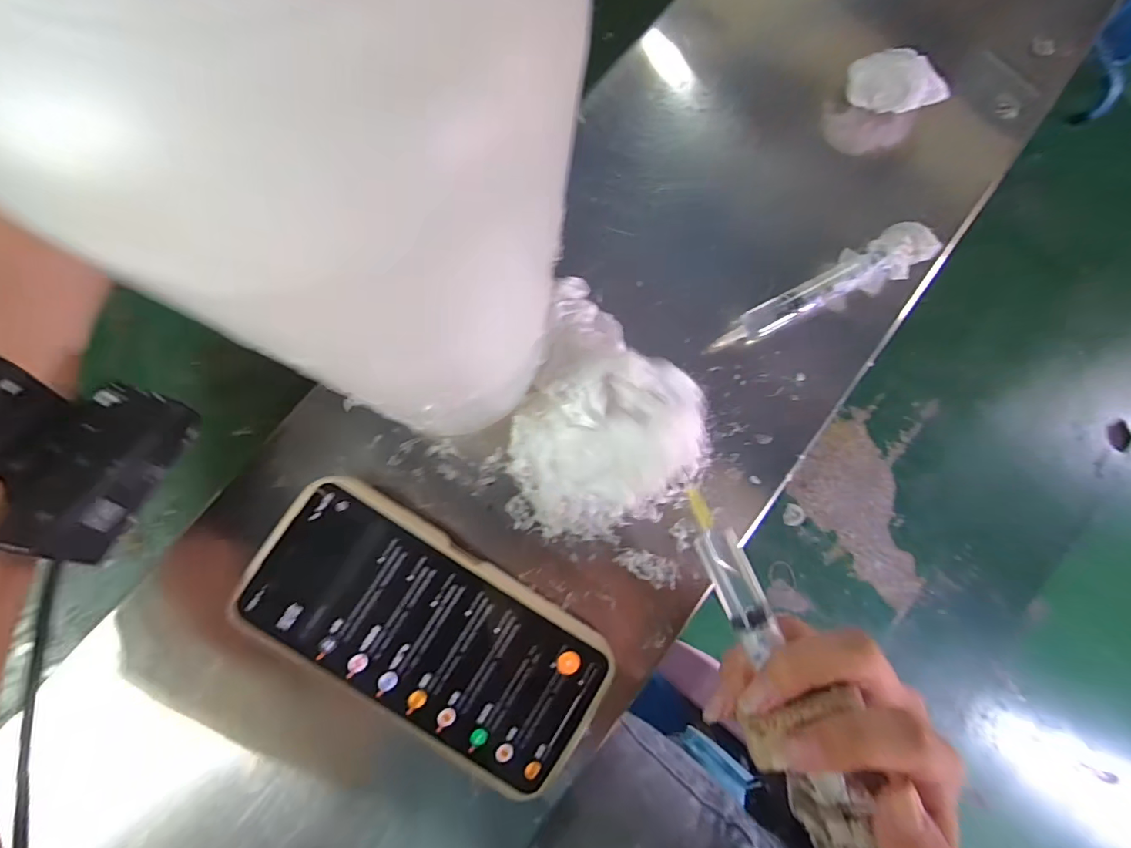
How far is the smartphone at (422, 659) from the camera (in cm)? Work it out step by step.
Edge pixels: (269, 535), (583, 735)
Real size parallel to the image plane: about 17.8 cm
Apparent size = sqrt((583 - 269)^2 + (735 - 535)^2) = 372 px
Focal length: about 480 px
Depth = focal length * real size / apparent size = 480 * 17.8 / 372 = 23.0 cm
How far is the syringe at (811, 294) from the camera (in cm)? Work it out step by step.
Edge pixels: (708, 350), (935, 233)
Real size parallel to the image plane: about 14.6 cm
Apparent size = sqrt((935 - 708)^2 + (350 - 233)^2) = 255 px
Depth = focal length * real size / apparent size = 480 * 14.6 / 255 = 27.5 cm
